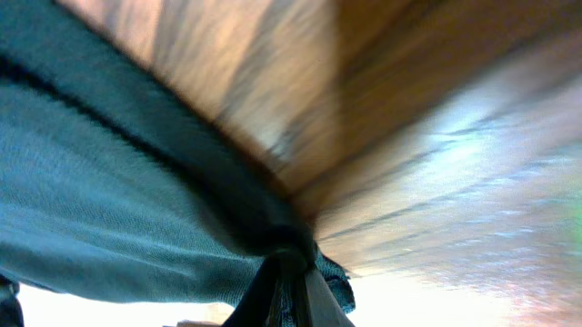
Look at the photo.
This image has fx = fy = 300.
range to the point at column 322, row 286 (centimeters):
7.0
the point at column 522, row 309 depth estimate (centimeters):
9.5
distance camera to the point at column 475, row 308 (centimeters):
10.4
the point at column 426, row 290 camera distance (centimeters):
10.1
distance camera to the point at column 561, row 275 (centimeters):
7.4
